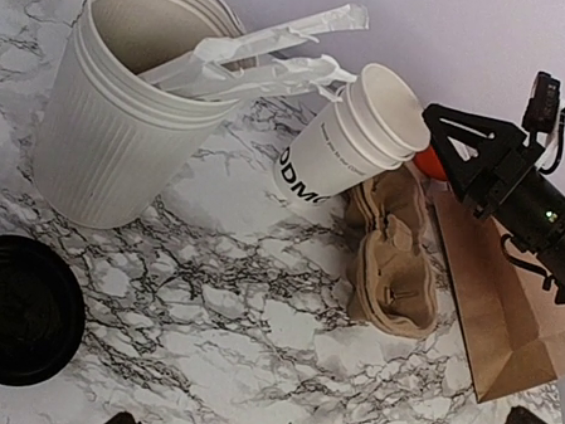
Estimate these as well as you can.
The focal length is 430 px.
- Give an estimate of the distance between point (49, 405) and point (10, 373). Give it in m. Digits only.
= 0.040
- For this image, is point (50, 283) less than 0.1 m away from the camera? (yes/no)
= no
- depth from camera for point (10, 373)
Give it in m. Digits only.
= 0.198
- Which object, point (210, 346) or point (410, 165), has more distance to the camera?
= point (410, 165)
- Which of point (22, 116) or point (532, 340) is the shorter distance from the camera?
= point (22, 116)
- Quick one: depth of point (49, 405)? Give it in m. Digits only.
= 0.223
